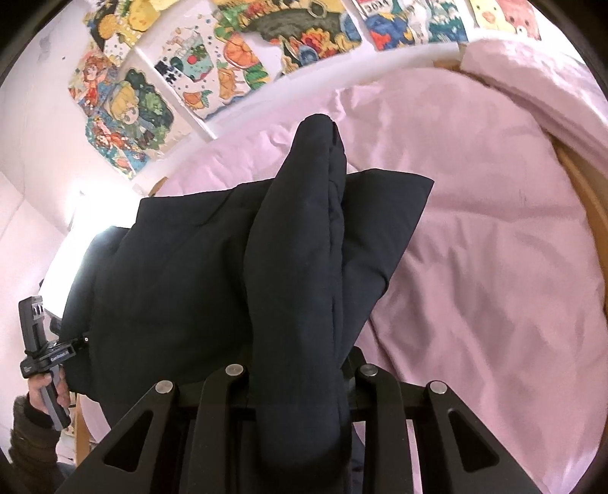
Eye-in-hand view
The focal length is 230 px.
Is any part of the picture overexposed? Yes, there is a glaring bright patch on the left side, beside the dark cloth.
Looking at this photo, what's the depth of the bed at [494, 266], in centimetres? 15.4 cm
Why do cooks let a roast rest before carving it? Resting helps the meat hold on to its juices, so less runs out when it is cut.
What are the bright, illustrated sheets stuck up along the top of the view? They are cartoon-style pictures or posters on the wall.
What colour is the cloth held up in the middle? Black
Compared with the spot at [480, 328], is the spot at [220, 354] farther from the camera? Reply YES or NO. NO
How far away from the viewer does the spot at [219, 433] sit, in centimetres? 4.9 cm
